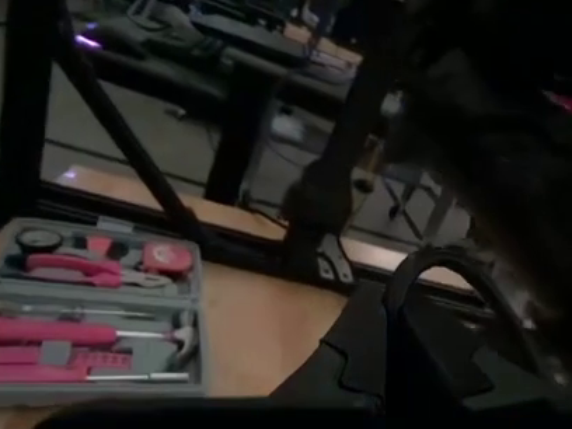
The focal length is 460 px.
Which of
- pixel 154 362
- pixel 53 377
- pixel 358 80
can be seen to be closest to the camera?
pixel 53 377

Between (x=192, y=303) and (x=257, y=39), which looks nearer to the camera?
(x=192, y=303)

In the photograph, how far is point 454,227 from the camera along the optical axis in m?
3.056

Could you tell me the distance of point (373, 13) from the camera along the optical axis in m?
0.447

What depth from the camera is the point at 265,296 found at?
0.606 m

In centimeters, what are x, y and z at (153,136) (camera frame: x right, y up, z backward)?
(-86.2, 51.4, -315.6)

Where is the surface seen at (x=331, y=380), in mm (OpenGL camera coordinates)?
(6, -22, -61)

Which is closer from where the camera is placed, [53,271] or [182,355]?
[182,355]

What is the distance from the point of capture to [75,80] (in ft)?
1.783

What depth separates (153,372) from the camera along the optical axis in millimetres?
422

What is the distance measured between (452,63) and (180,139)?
3.220 meters

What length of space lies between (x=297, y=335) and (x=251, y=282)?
10.9 cm

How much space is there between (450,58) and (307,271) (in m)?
0.486

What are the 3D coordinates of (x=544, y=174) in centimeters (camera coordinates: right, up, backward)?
(9.4, 1.5, -15.4)

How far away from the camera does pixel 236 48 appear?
0.984 m

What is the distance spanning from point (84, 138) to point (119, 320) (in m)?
2.519

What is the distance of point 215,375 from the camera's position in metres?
0.464

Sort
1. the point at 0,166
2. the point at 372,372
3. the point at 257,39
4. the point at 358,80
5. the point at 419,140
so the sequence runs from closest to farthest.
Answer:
the point at 372,372 → the point at 419,140 → the point at 358,80 → the point at 0,166 → the point at 257,39

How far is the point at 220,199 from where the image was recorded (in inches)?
42.09

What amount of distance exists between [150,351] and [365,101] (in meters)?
0.345

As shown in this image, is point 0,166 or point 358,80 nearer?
point 358,80

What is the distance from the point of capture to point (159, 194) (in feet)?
1.961

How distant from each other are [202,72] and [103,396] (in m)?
0.791
